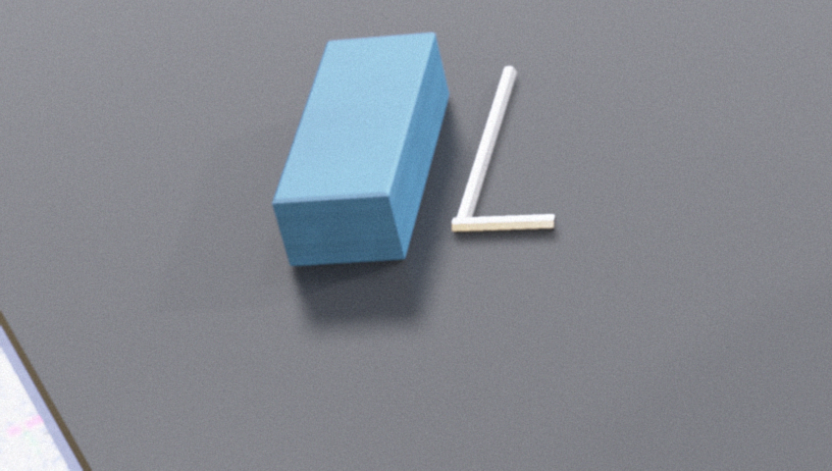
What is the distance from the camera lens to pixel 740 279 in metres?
0.703

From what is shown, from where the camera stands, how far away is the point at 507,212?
2.456 ft

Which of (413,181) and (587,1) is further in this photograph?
(587,1)

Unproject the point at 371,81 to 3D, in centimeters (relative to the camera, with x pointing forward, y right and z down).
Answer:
(77.3, -1.3, -4.5)

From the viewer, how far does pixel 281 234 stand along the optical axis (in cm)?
74.1

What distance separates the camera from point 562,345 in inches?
27.38

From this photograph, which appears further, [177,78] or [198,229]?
[177,78]

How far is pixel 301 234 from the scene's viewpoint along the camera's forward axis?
0.740m

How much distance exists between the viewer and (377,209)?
730mm

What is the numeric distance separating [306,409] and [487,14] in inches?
7.50

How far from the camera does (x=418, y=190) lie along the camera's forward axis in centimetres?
75.9

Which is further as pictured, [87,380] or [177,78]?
[177,78]

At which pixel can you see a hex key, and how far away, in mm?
(479, 173), 761 mm

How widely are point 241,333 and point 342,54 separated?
0.105 m

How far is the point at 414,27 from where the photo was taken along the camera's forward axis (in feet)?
2.754

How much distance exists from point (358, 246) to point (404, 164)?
27 mm

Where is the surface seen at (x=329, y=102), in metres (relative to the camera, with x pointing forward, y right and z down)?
(0.769, -0.025, -0.039)

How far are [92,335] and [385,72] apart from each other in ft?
0.385
